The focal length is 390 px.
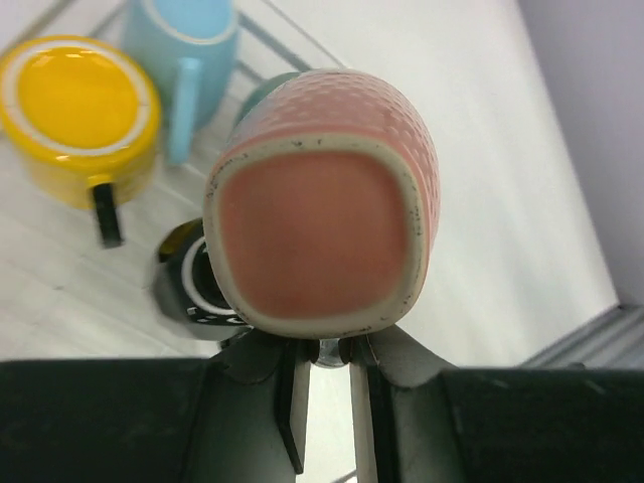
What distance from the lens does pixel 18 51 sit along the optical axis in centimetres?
20.9

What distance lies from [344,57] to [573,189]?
1.415 feet

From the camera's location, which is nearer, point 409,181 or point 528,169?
point 409,181

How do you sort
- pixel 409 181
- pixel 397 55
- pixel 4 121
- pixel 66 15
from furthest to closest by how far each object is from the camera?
pixel 397 55 > pixel 66 15 > pixel 4 121 > pixel 409 181

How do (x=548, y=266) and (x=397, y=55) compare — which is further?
(x=548, y=266)

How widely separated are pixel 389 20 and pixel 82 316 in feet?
1.616

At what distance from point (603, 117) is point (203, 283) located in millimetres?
706

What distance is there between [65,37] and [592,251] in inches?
28.05

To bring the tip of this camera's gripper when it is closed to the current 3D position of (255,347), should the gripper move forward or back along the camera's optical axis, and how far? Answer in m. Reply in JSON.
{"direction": "back", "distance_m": 0.063}

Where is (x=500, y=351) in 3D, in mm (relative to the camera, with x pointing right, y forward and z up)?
(222, 500, -140)

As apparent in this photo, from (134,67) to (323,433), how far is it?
34.4 cm

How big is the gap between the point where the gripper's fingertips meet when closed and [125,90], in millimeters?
181

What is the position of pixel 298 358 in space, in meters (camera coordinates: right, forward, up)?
(-0.006, 0.087, -0.026)

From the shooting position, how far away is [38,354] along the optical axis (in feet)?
0.959

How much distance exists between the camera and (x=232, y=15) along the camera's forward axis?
0.818 feet

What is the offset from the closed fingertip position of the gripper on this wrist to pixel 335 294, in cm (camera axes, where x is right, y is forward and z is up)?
(0.1, -6.9, 0.9)

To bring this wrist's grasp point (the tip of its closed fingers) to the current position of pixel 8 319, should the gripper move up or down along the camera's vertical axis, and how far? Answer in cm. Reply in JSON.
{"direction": "down", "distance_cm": 3.8}

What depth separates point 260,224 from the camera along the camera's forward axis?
0.248 ft

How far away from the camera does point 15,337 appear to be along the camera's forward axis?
28.8cm

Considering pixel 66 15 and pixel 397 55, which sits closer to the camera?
pixel 66 15

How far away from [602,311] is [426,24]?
1.676 feet

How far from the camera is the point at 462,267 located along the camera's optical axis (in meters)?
0.495

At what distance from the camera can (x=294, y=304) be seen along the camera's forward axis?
83 mm

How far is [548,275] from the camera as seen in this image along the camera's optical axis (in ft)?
1.860

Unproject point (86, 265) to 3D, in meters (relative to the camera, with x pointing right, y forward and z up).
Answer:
(-0.196, 0.317, -0.019)

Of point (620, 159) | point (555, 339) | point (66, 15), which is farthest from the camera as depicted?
point (620, 159)

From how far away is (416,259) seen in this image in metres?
0.076
